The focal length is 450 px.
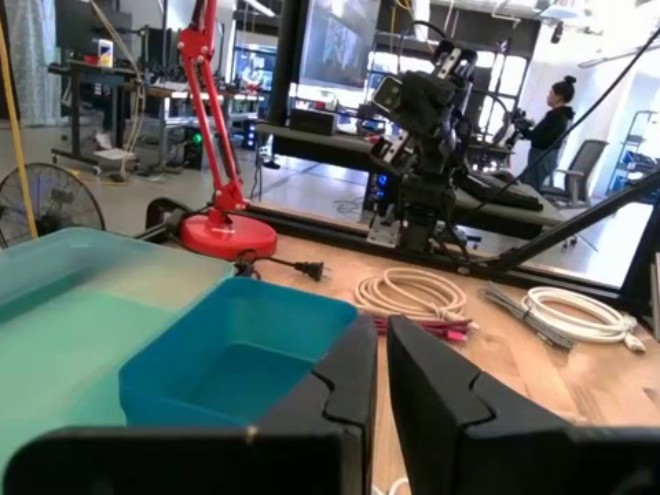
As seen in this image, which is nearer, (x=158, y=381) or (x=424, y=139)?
(x=158, y=381)

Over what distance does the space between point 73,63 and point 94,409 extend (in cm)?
427.5

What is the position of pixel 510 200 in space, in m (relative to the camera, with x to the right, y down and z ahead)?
(0.429, -0.112, 1.050)

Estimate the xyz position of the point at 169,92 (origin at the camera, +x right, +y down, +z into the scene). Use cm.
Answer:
(-165.6, -159.8, 462.7)

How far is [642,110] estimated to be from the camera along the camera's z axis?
14.786 feet

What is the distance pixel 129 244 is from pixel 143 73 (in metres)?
4.56

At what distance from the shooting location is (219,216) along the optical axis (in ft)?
2.24

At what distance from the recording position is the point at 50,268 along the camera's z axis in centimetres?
45.3

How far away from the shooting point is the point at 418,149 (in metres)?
0.65

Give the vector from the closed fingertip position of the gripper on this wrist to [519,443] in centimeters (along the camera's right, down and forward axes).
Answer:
(0.7, 0.0, -6.4)

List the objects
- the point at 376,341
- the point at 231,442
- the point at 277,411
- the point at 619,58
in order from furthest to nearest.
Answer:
1. the point at 619,58
2. the point at 376,341
3. the point at 277,411
4. the point at 231,442

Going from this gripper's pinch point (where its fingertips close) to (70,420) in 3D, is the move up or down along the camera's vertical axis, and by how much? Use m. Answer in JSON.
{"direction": "down", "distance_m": 0.099}

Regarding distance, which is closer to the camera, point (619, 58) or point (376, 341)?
point (376, 341)

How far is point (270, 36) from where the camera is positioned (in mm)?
4625

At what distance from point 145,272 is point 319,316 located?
0.813 feet

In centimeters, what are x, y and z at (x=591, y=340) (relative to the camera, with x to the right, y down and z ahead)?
(34.3, 12.2, 57.2)

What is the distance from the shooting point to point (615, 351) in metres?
0.56

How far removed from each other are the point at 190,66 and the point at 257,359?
1.462 feet

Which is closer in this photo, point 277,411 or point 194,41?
point 277,411

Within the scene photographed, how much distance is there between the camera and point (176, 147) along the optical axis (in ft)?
16.62

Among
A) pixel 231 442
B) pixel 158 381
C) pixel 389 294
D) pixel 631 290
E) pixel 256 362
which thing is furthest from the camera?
pixel 631 290

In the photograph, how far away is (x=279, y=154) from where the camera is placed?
1149mm

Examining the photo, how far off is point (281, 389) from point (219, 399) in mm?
53

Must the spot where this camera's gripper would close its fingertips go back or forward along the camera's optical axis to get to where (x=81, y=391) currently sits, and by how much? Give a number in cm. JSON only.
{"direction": "forward", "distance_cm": 22.4}

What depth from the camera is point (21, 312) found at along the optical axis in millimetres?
416

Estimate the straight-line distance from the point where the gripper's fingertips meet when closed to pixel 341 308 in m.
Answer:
0.30

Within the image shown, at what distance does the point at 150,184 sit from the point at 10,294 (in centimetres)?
428.8
